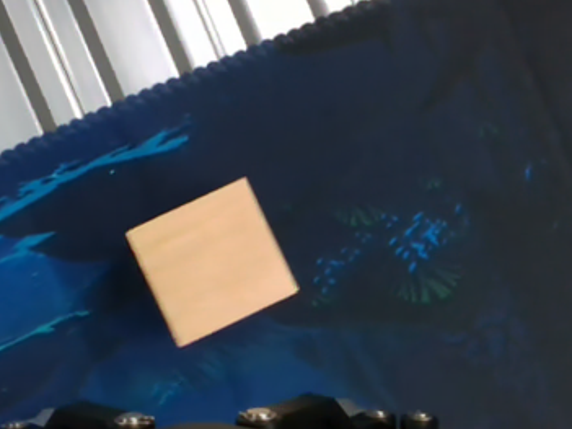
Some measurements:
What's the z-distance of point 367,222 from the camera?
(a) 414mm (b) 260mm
a
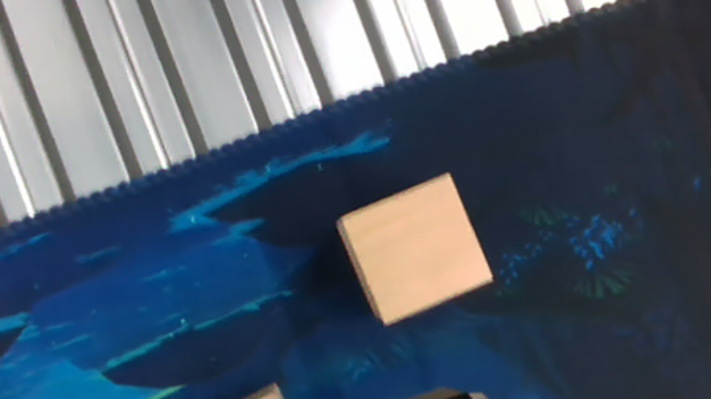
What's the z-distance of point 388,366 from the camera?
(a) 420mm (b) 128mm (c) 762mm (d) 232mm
a
